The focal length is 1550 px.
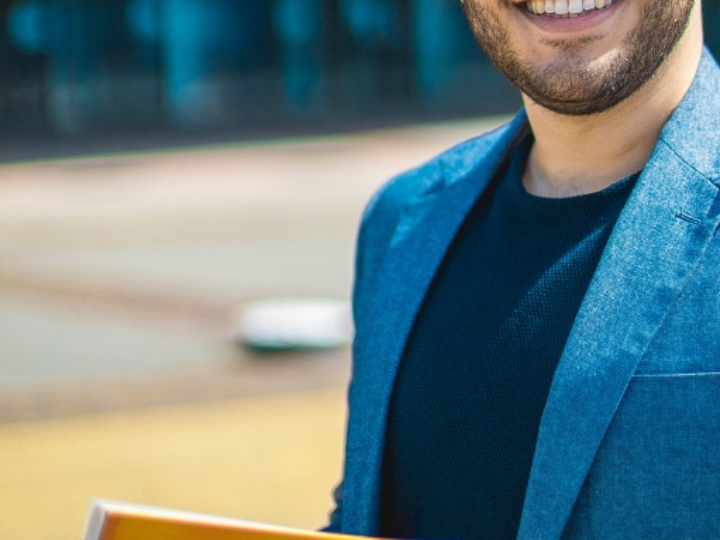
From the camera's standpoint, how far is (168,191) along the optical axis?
16605 millimetres

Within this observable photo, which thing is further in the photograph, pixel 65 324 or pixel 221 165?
pixel 221 165

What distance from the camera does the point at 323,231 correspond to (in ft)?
41.4

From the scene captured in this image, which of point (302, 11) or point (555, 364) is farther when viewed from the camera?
point (302, 11)

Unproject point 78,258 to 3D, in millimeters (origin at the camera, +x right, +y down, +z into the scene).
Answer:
(-2100, -89, 11968)

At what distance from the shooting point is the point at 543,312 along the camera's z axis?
6.30ft

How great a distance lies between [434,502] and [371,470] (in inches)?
4.2

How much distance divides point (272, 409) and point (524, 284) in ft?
16.7

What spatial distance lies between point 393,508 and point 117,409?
5.17 meters

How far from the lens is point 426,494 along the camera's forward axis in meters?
2.02

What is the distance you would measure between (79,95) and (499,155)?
2199cm

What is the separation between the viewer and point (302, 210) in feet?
46.4

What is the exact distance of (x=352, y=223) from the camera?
1333 centimetres

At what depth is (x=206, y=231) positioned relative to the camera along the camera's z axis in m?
13.2

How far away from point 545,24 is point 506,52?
0.24ft

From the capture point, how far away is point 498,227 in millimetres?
2078

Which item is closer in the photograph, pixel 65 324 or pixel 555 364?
pixel 555 364

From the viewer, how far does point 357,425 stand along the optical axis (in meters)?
2.12

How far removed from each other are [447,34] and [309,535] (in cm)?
2474

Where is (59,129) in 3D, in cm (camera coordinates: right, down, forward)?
(-440, -209, 2349)

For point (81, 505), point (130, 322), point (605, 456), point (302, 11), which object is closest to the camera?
point (605, 456)

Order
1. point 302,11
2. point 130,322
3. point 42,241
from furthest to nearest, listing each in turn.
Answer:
point 302,11
point 42,241
point 130,322

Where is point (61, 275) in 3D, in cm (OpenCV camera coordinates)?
(-206, 4, 1109)
